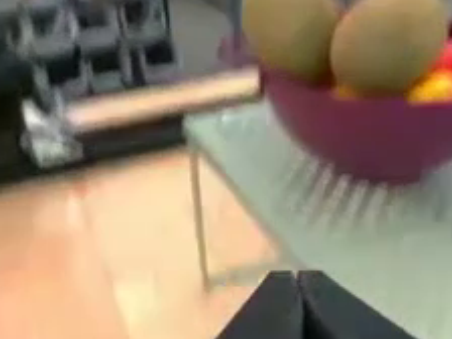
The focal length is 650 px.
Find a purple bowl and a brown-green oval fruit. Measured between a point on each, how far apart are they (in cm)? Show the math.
Purple bowl: pixel (384, 140), depth ≈ 32.9 cm
Brown-green oval fruit: pixel (394, 29), depth ≈ 31.3 cm
Offset across the image ≈ 5.3 cm
Depth offset = 32.9 − 31.3 = 1.6 cm
Total distance = √(offset across the image² + depth offset²) = √(5.3² + 1.6²) = 5.5 cm
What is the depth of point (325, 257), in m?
0.324
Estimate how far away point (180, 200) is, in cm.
66.4
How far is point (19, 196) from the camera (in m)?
0.687
